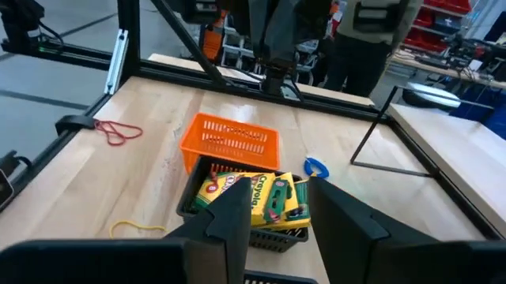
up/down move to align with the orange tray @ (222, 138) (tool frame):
10 cm down
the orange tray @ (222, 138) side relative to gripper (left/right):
left
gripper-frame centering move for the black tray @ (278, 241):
2 cm right; 16 cm down
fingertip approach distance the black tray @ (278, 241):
15 cm
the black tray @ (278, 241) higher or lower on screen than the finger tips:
lower
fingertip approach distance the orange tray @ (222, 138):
35 cm
